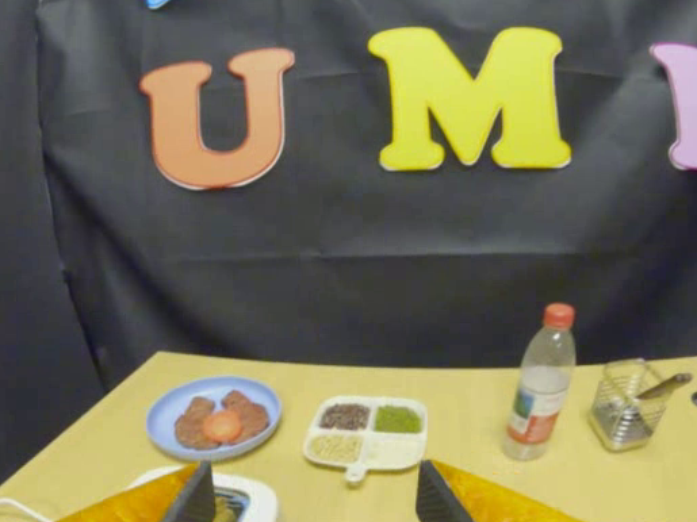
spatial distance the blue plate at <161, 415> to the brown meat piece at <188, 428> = 6.2 centimeters
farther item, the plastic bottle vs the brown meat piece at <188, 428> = The brown meat piece
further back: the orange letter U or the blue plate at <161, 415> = The orange letter U
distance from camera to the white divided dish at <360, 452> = 51.9 centimeters
